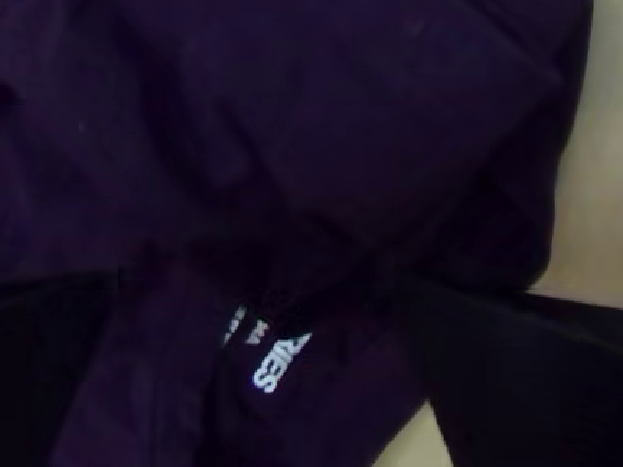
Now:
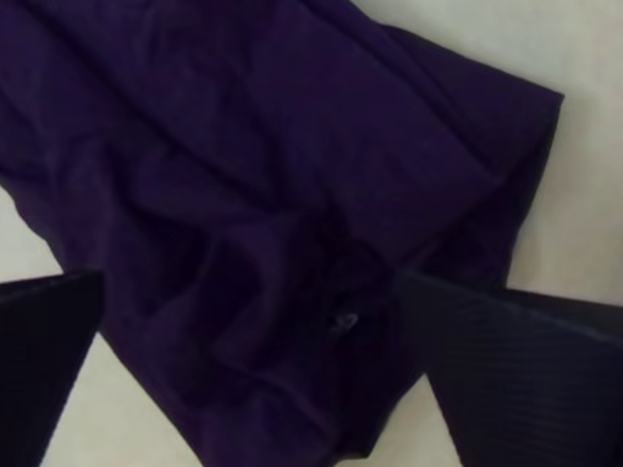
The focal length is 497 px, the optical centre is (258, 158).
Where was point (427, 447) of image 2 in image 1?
out of view
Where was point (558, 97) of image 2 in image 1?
out of view
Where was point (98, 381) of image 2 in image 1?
hidden
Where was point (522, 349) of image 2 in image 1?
on the gripper
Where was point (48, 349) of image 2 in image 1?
on the gripper
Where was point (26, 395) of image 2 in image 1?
on the gripper
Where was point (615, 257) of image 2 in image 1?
out of view
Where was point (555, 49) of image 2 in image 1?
out of view
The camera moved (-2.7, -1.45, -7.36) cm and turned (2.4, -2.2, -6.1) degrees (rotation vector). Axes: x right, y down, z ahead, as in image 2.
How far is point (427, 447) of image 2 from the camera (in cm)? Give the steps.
In image 1: out of view, so can't triangulate
Depth by eye ≈ 20.4 cm
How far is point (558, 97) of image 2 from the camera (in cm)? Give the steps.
In image 1: out of view, so can't triangulate
Depth by eye ≈ 16.9 cm
